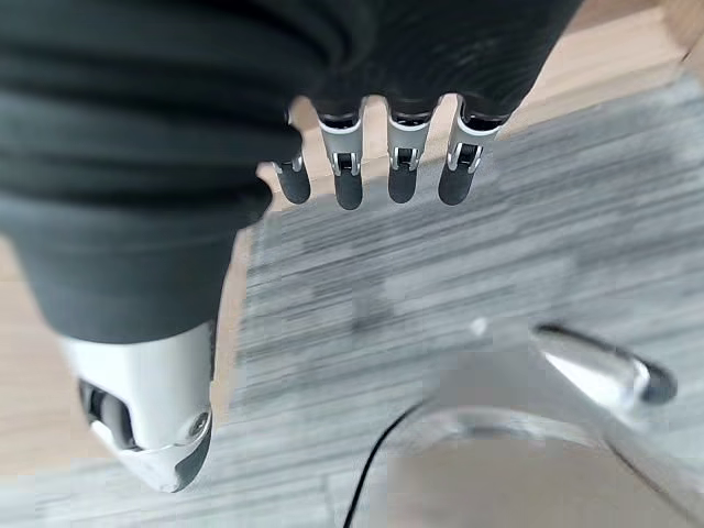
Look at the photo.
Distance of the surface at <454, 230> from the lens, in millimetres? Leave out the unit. 633
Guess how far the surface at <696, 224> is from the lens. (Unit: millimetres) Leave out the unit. 545
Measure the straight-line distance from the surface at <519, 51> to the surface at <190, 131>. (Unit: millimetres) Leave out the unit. 61
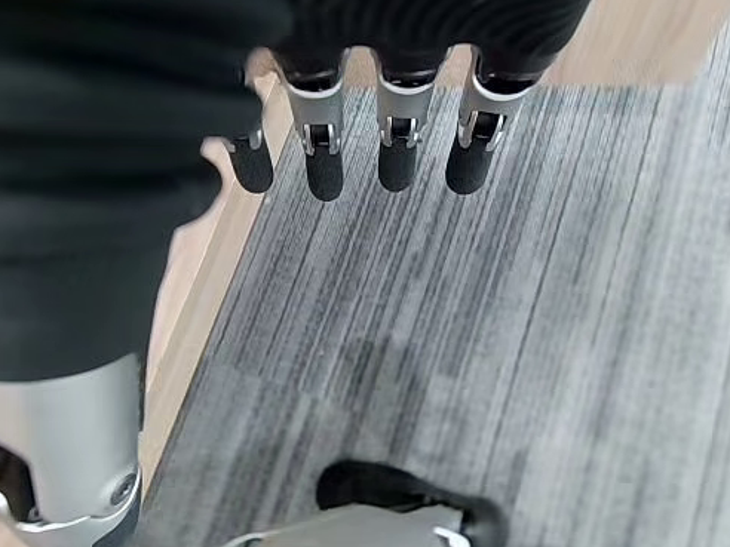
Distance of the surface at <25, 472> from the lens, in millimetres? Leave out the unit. 56
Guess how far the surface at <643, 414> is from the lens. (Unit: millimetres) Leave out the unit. 470
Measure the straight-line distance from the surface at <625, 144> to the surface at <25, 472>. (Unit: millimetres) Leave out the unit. 603
